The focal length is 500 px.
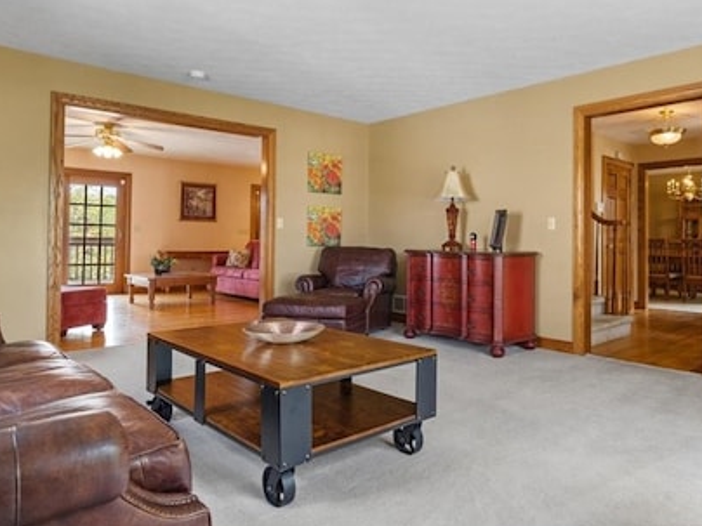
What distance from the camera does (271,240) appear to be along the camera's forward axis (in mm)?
5701

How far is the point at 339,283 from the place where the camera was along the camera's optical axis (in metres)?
5.69

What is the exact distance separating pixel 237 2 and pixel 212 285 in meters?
5.52

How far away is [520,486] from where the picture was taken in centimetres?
196

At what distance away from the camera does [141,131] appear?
23.9 feet

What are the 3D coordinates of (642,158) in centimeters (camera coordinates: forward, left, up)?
(692, -437, 156)

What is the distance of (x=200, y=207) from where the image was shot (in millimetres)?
10337

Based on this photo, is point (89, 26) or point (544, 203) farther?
point (544, 203)

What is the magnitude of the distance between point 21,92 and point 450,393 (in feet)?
13.6

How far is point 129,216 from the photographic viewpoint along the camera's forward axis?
31.5 feet

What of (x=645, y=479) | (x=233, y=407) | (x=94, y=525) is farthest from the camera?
(x=233, y=407)

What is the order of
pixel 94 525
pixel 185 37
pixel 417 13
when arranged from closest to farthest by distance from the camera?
pixel 94 525 < pixel 417 13 < pixel 185 37

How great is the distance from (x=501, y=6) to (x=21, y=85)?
151 inches

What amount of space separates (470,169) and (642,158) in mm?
3586

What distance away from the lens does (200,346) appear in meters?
2.52

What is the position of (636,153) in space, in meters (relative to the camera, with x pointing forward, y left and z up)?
(6.91, -4.28, 1.64)

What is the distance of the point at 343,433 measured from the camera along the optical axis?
2.14 m

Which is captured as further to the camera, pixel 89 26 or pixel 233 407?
pixel 89 26

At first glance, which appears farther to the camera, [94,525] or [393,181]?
[393,181]

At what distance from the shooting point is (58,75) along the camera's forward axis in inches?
176

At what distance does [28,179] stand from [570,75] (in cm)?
470

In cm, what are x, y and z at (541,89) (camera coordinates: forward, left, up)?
(447, -181, 165)

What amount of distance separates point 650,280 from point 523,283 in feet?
19.0
